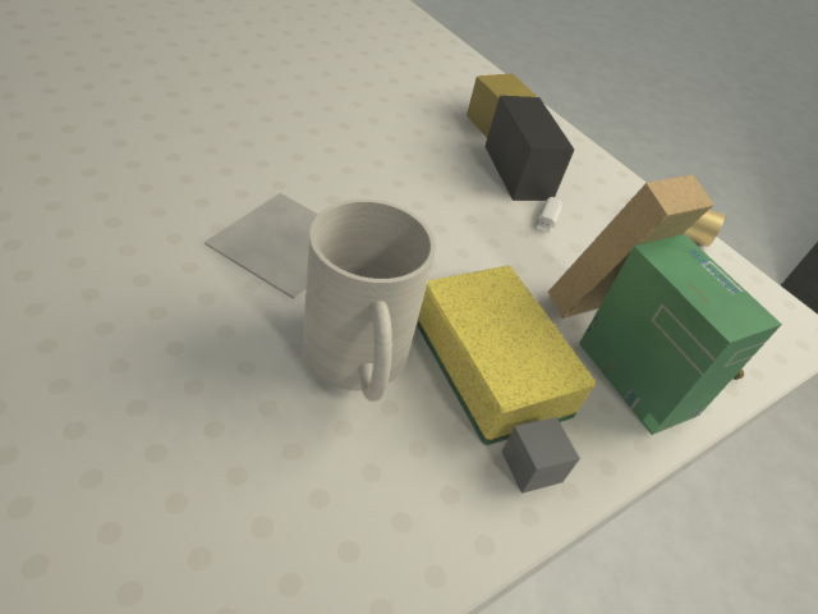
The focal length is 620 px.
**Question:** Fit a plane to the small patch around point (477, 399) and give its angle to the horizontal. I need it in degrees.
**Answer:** About 90 deg

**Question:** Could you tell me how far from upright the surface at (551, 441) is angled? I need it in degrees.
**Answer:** About 90 deg

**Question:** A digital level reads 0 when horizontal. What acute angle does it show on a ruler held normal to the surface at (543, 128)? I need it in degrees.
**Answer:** About 90 deg

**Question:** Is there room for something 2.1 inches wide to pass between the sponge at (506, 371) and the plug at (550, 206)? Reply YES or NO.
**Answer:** YES

